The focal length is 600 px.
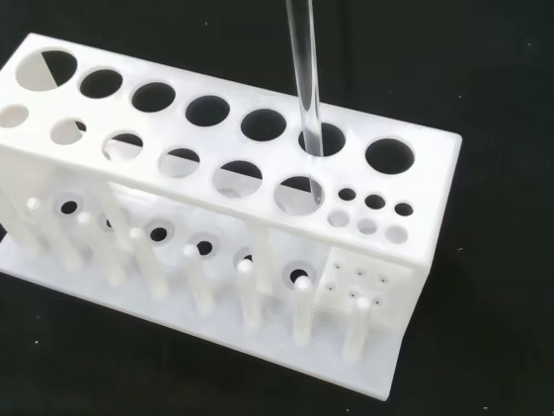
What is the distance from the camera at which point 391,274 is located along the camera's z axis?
12.11 inches

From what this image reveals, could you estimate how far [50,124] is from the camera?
284mm

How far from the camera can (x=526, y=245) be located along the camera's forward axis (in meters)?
0.343

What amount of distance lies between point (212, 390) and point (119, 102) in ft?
0.492

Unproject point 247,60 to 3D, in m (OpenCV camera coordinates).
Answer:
(-0.021, -0.104, 0.427)

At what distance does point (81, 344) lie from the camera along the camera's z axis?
31.9cm

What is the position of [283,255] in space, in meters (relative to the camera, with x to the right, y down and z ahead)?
(0.004, 0.027, 0.337)

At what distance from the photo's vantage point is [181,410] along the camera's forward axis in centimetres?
29.9

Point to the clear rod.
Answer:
(304, 93)

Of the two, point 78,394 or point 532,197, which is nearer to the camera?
point 78,394

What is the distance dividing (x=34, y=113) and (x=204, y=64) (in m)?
0.162

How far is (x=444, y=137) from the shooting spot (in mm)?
272

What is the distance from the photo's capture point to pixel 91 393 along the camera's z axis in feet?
0.999

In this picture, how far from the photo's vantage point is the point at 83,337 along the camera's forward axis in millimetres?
321

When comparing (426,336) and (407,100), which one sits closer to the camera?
(426,336)

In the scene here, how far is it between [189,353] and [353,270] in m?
0.096

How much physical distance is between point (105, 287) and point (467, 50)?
0.289 metres

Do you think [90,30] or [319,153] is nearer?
[319,153]
